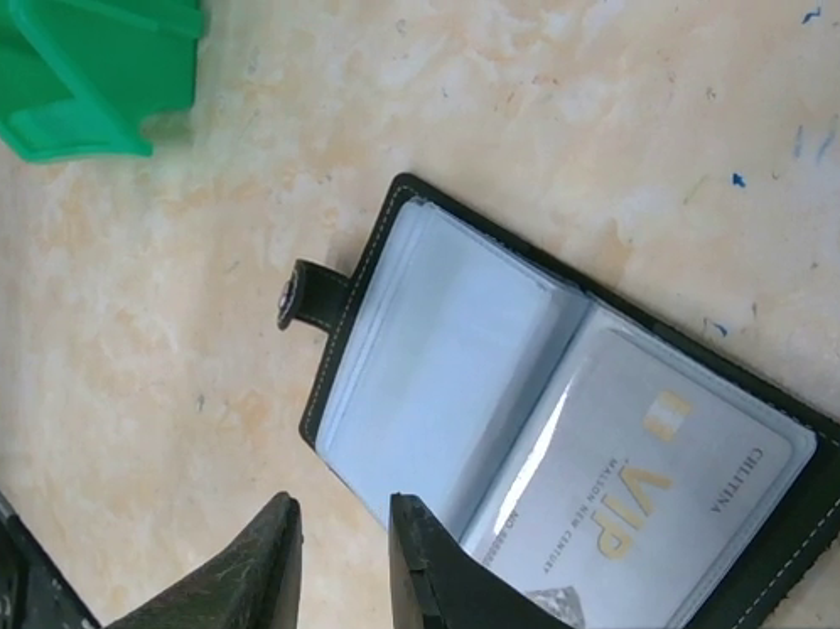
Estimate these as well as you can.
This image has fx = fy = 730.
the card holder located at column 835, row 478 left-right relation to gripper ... right
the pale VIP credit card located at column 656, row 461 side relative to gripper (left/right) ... right
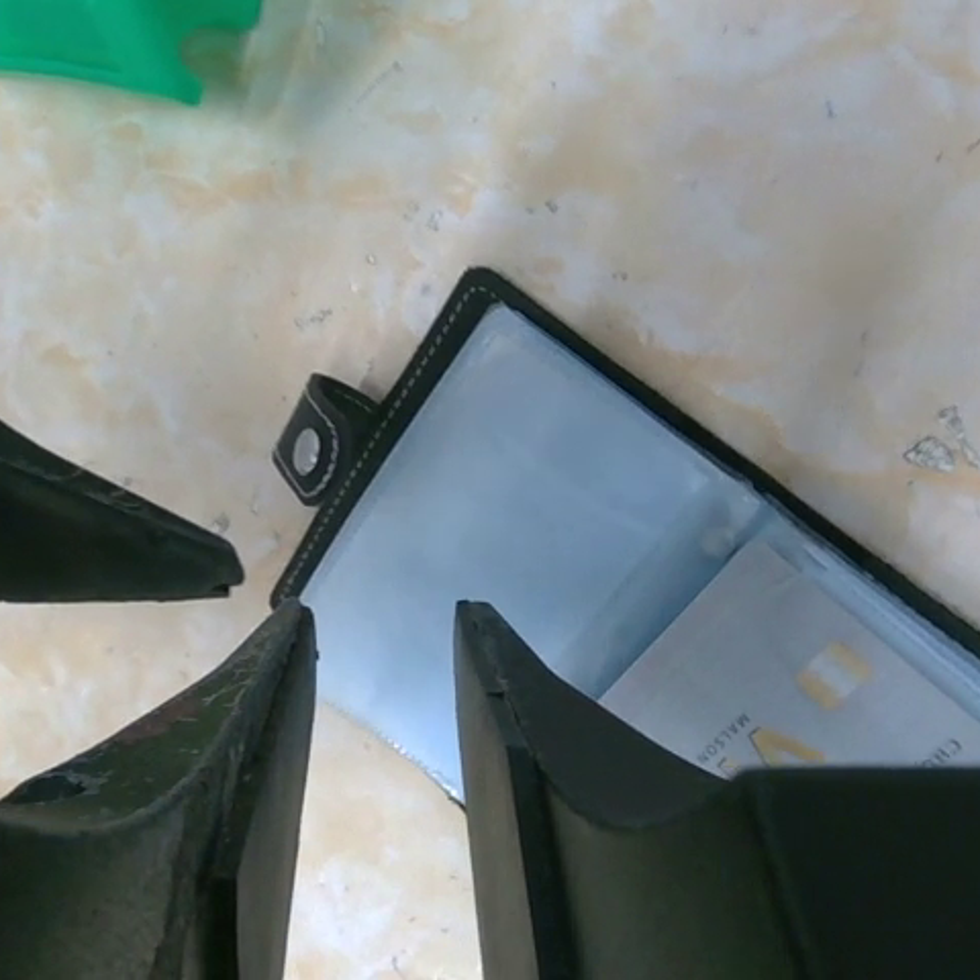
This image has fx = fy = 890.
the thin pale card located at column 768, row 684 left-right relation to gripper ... right
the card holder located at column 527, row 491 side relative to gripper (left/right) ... right
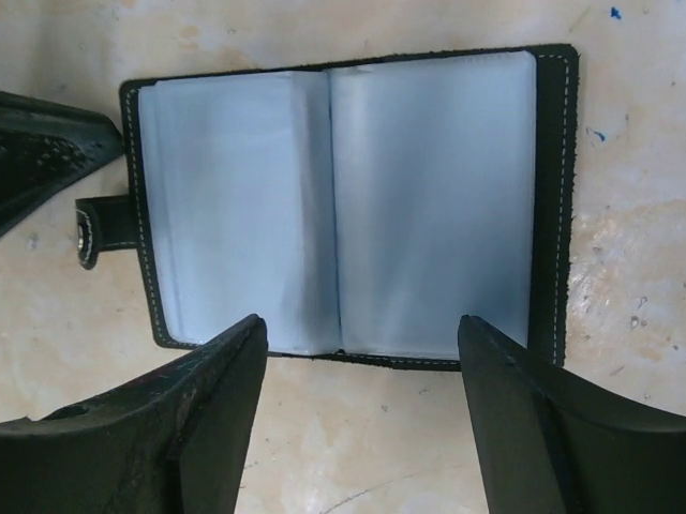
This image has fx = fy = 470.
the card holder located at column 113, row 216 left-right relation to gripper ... left
